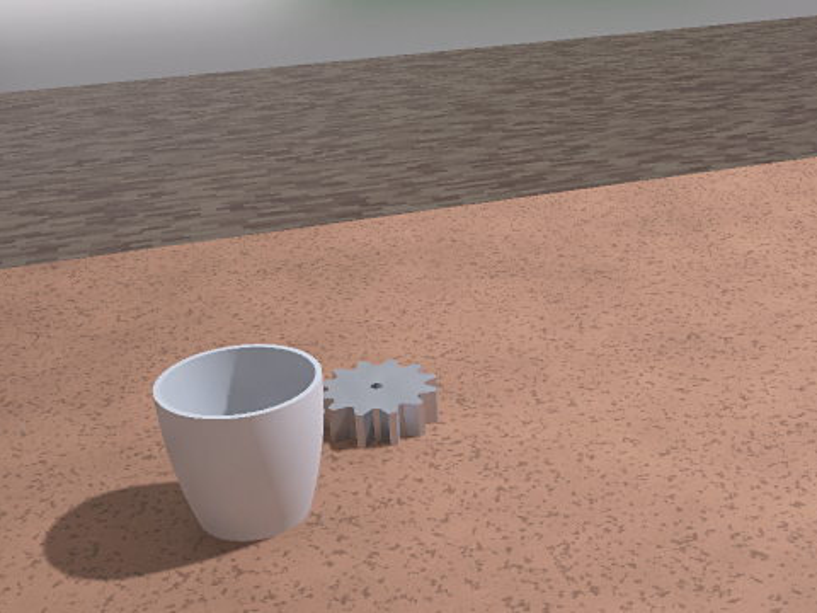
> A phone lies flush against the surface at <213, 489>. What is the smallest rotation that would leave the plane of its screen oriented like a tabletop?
about 80 degrees
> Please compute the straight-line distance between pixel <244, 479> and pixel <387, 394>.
about 3.9 in
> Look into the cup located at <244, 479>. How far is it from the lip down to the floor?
about 2.0 in
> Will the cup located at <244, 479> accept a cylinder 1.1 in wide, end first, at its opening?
yes
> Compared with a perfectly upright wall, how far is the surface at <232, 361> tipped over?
about 2 degrees
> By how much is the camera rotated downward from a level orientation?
about 23 degrees
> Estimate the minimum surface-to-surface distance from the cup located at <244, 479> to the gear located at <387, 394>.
about 1.1 in
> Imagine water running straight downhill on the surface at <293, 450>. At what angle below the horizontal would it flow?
about 84 degrees
